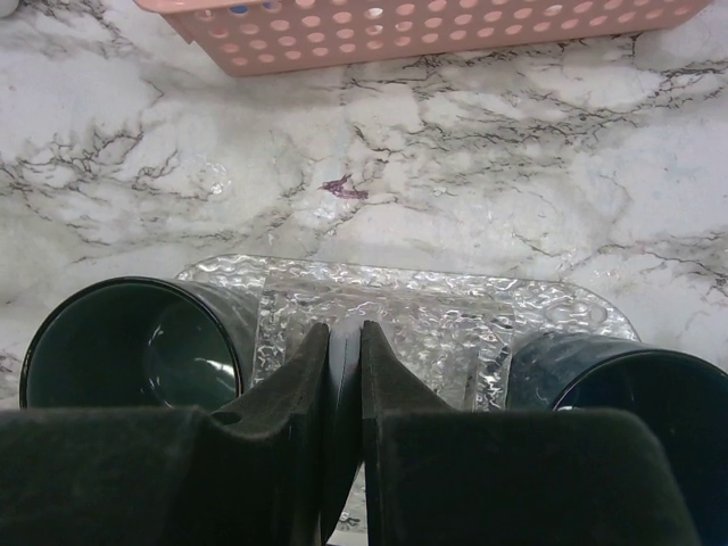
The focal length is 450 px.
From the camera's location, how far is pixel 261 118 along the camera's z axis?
264 mm

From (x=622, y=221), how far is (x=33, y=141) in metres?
0.355

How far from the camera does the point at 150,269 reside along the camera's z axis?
0.265 metres

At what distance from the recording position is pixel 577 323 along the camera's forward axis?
256 millimetres

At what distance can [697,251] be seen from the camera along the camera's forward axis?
10.03 inches

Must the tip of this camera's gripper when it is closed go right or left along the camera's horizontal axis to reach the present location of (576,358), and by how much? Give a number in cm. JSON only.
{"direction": "right", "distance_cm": 9.2}

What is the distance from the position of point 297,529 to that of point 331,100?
0.239 m

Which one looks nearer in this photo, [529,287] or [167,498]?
[167,498]

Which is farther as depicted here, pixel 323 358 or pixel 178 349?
pixel 178 349

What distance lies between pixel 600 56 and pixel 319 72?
0.165m

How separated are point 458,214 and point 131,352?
196 mm

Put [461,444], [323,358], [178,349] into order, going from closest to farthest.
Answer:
[461,444]
[323,358]
[178,349]

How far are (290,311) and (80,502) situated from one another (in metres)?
0.150

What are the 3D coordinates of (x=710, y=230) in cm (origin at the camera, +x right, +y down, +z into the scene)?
(19.8, -2.7, 25.5)

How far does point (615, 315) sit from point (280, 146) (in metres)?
0.219

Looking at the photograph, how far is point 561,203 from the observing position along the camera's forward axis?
25.8cm

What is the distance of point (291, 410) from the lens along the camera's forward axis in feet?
0.260

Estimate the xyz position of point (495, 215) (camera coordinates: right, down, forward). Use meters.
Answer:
(0.074, -0.035, 0.259)

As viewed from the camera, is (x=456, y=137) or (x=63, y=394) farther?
(x=456, y=137)

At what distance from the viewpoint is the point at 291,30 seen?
21.3cm

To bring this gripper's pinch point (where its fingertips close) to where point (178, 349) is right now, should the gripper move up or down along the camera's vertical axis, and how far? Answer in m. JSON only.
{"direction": "down", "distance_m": 0.022}

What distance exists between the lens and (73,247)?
0.876 feet

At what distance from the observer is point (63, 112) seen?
0.268 m

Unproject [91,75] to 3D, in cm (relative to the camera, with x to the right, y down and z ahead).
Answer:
(-16.8, -12.2, 26.8)

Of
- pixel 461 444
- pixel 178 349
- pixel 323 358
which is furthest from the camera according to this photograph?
pixel 178 349

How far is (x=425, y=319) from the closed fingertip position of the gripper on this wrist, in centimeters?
4.7

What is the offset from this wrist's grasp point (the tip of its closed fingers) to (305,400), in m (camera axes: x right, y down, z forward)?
(-0.006, 0.004, -0.065)
